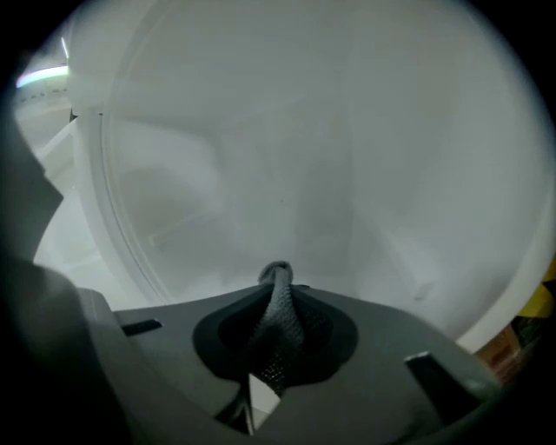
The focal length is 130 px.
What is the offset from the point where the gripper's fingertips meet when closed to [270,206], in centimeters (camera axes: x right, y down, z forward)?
(-0.4, -7.3, 7.1)

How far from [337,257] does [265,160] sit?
0.541 feet

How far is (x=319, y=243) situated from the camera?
17.5cm

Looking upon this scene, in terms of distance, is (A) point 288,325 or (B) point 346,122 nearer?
(A) point 288,325

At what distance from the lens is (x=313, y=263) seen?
0.183 meters

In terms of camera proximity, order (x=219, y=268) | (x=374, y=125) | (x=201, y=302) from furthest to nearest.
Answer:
(x=219, y=268) → (x=374, y=125) → (x=201, y=302)

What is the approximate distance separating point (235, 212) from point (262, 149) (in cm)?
9.5

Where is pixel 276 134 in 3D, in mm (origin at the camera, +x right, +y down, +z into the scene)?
(-3, -111, 149)

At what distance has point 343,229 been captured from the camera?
0.530ft

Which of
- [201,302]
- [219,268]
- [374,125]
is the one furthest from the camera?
[219,268]

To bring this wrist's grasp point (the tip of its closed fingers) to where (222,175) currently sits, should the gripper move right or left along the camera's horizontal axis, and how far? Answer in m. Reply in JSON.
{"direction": "left", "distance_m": 0.073}

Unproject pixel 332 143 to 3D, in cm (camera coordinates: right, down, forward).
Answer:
(6.5, -9.5, 14.1)

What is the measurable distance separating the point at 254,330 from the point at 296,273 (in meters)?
0.123

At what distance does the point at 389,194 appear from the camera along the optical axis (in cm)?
13.7

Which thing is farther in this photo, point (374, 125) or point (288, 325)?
point (374, 125)

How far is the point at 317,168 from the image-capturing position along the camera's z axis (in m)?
0.151

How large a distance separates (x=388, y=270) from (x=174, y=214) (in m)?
0.333

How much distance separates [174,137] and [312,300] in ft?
0.856

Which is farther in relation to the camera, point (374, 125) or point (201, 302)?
point (374, 125)

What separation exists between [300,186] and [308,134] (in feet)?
0.219

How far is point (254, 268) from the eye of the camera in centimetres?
19.7

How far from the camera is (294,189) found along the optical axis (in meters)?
0.165

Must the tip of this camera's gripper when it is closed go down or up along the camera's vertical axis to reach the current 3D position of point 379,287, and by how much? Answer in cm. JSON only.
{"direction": "down", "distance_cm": 4.7}

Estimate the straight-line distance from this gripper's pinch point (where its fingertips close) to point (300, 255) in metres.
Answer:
0.087

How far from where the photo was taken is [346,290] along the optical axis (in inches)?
6.94

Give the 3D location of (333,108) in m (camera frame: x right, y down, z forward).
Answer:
(0.068, -0.142, 0.128)

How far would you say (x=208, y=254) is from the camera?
0.192 meters
